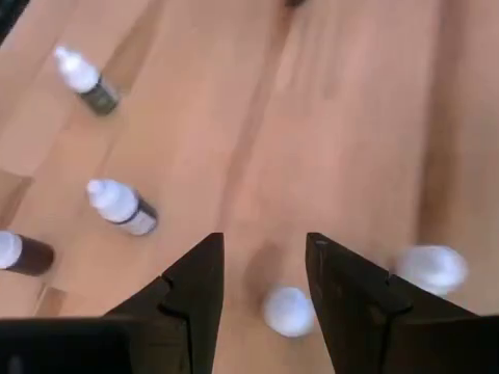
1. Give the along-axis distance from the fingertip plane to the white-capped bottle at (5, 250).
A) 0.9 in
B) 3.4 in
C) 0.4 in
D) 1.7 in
D)
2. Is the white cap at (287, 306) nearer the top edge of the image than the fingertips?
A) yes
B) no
B)
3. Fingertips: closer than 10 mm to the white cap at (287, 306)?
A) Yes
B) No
B)
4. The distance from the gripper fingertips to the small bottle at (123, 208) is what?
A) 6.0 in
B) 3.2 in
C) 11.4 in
B)
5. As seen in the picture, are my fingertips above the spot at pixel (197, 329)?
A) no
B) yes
B)
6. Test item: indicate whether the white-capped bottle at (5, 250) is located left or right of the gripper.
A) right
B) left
B)
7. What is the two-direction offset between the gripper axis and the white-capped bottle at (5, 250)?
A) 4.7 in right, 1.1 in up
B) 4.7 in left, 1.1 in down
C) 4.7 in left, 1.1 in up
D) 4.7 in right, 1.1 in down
B)
